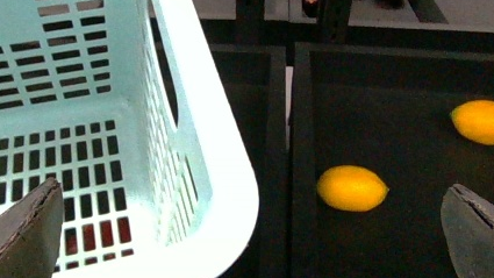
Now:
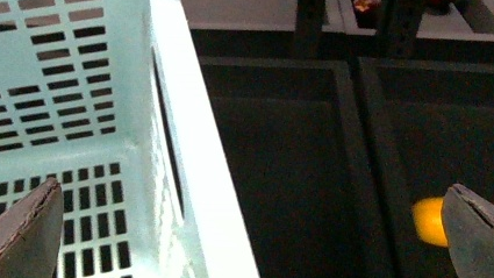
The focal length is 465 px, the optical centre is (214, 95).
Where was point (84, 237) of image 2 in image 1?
[82, 184]
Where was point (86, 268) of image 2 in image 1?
[85, 210]
